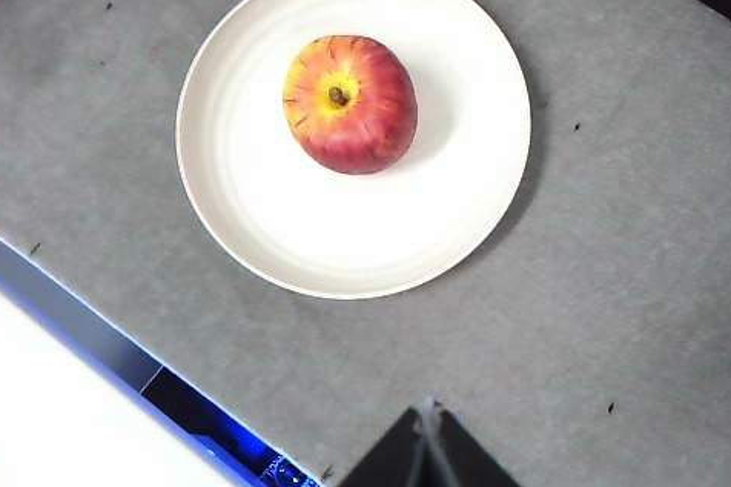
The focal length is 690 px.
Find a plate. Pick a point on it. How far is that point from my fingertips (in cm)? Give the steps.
Where the fingertips would meet: pixel (433, 423), depth ≈ 13.4 cm
Plate: pixel (392, 231), depth ≈ 39.7 cm
Forward = object depth - fingertip depth = 39.7 - 13.4 = 26.3 cm
Right of the fingertips ≈ -2.4 cm
Down from the fingertips ≈ -6.0 cm
Straight-line distance = √(forward² + right² + down²) = √(26.3² + (-2.4)² + (-6.0)²) = 27.1 cm
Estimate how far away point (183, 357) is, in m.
0.396
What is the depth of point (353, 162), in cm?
36.9
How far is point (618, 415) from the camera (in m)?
0.385
